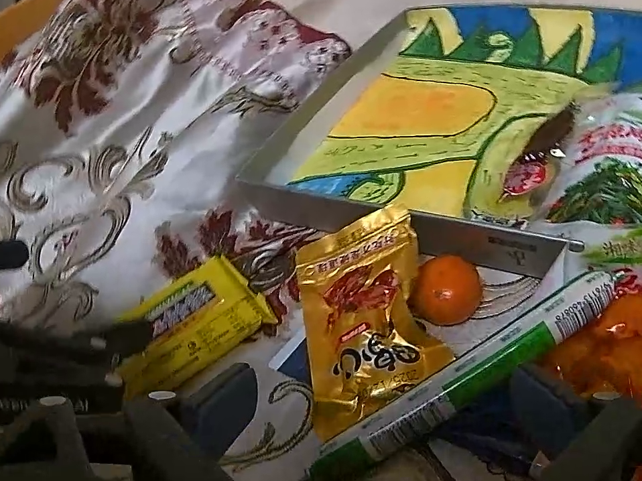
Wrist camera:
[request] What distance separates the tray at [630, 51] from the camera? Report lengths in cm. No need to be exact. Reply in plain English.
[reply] The camera is separated from the tray at [630, 51] by 33 centimeters.
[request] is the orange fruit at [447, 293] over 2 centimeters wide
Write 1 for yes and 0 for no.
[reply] 1
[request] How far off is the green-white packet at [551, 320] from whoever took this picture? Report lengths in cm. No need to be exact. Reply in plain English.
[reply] The green-white packet at [551, 320] is at a depth of 18 centimeters.
